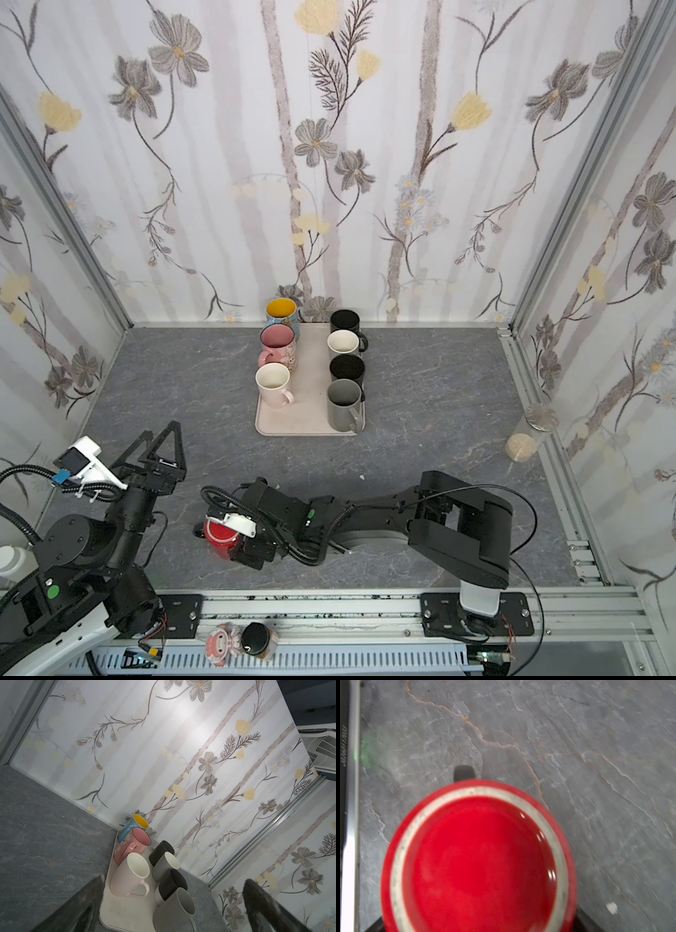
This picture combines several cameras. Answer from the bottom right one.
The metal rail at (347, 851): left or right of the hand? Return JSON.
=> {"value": "left"}
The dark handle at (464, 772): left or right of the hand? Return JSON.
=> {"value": "left"}
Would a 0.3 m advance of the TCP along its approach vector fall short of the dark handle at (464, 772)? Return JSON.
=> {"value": false}
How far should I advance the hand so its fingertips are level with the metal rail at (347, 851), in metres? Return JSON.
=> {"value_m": 0.058}
